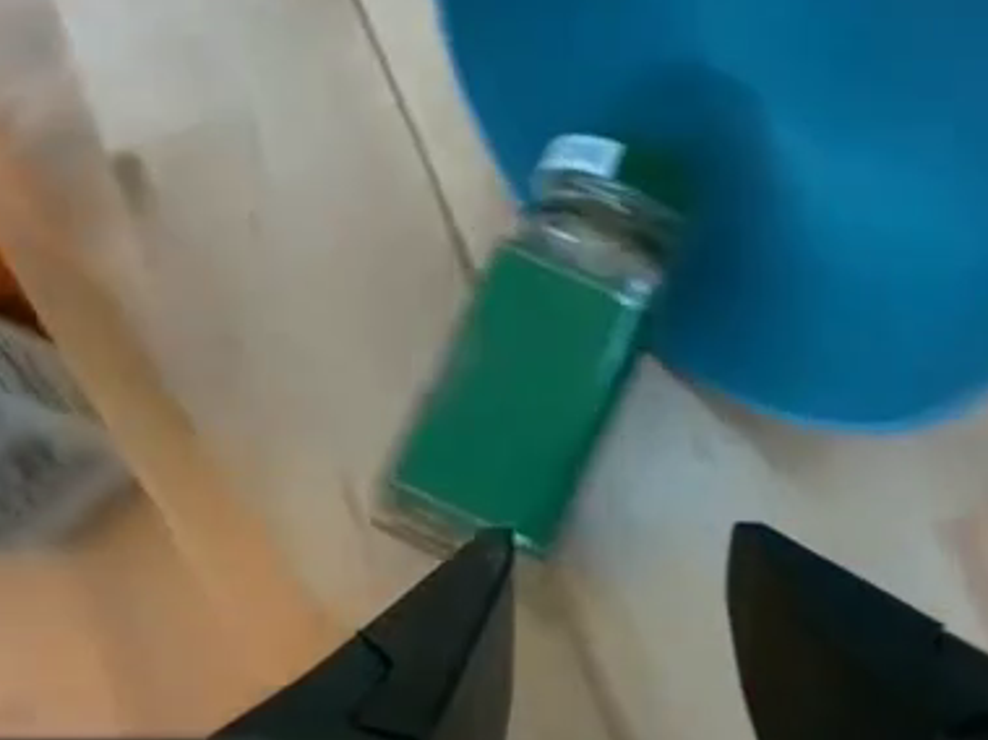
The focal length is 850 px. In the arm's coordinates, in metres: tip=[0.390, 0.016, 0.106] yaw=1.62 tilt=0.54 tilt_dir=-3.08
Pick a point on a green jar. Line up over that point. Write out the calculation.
Green jar: pixel (517, 384)
Where the gripper would land: (587, 566)
Offset right in the image ~ -0.017 m
Offset up in the image ~ 0.040 m
Image right, in the arm's axes = (cos(yaw), sin(yaw)) = (cos(1.62), sin(1.62)) = (-0.049, 0.999)
Image up, in the arm's axes = (-sin(yaw), cos(yaw)) = (-0.999, -0.049)
Move = offset right * image right + offset up * image up = -0.017 * (-0.049, 0.999) + 0.040 * (-0.999, -0.049) = (-0.039, -0.019) m
New position = tip + move = (0.390, 0.016) + (-0.039, -0.019) = (0.351, -0.003) m
Distance to move = sqrt((-0.039)**2 + (-0.019)**2) = 0.043 m
Lined up before moving (within 0.02 m)? 0.043 >= 0.02, so no
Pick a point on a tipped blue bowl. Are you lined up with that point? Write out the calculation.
Tipped blue bowl: pixel (825, 170)
Where the gripper would land: (587, 566)
Offset right in the image ~ 0.063 m
Offset up in the image ~ 0.102 m
Image right, in the arm's axes = (cos(yaw), sin(yaw)) = (cos(1.62), sin(1.62)) = (-0.049, 0.999)
Image up, in the arm's axes = (-sin(yaw), cos(yaw)) = (-0.999, -0.049)
Move = offset right * image right + offset up * image up = 0.063 * (-0.049, 0.999) + 0.102 * (-0.999, -0.049) = (-0.105, 0.058) m
New position = tip + move = (0.390, 0.016) + (-0.105, 0.058) = (0.285, 0.074) m
Distance to move = sqrt((-0.105)**2 + 0.058**2) = 0.120 m
Lined up (within 0.02 m)? 0.120 >= 0.02, so no
